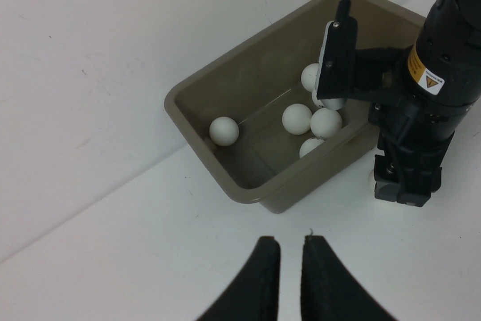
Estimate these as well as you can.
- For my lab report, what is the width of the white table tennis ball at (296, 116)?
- 4cm
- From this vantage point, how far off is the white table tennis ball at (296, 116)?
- 51cm
